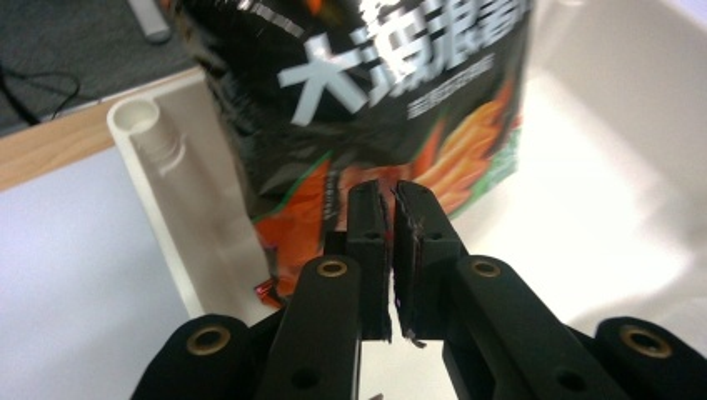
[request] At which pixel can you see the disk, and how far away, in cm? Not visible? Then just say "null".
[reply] null
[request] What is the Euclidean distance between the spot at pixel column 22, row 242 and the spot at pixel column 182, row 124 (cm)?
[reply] 12.1 centimetres
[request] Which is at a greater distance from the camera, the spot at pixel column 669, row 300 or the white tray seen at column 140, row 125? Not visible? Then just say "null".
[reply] the spot at pixel column 669, row 300
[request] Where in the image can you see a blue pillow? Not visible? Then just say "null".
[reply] null
